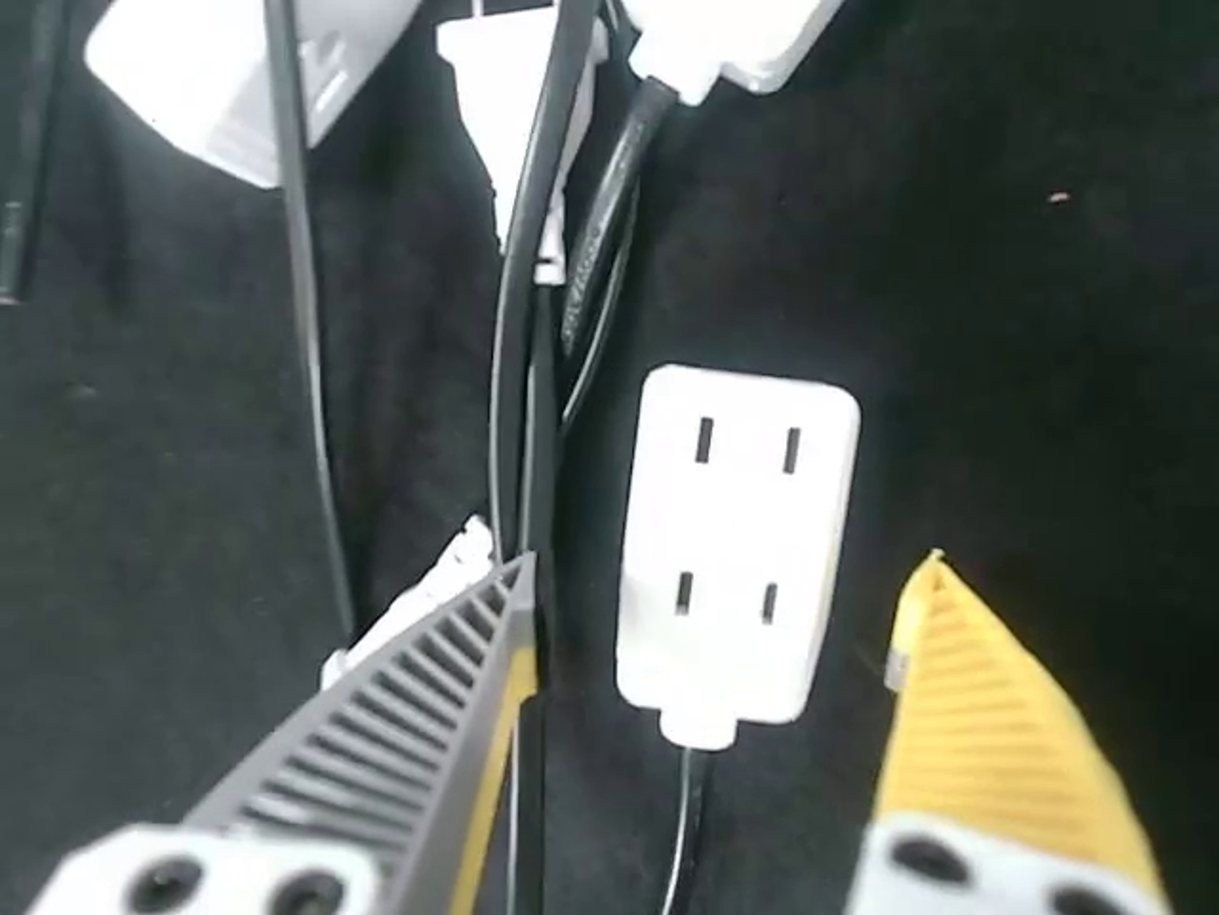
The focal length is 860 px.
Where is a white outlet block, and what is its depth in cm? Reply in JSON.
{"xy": [739, 555], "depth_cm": 12.0}
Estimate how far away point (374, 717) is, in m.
0.092
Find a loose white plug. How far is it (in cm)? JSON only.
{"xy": [498, 98], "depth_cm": 12.7}
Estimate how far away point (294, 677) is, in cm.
15.3
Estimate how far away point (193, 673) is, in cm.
15.6
